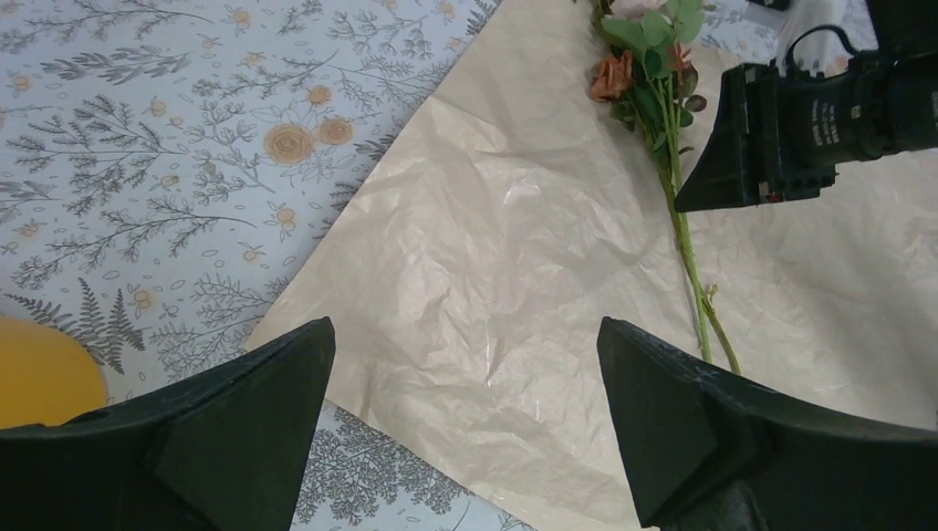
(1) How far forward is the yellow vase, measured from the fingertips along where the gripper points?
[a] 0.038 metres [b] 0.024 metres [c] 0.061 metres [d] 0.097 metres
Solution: a
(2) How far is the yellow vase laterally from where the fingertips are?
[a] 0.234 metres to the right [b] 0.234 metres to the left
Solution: b
